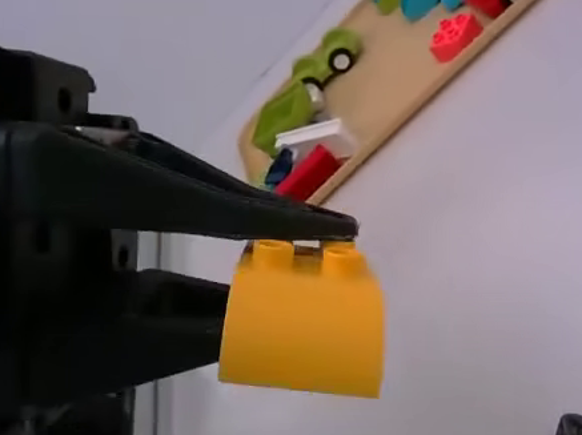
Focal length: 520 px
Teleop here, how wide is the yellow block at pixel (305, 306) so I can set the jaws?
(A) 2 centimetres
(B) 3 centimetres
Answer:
(B) 3 centimetres
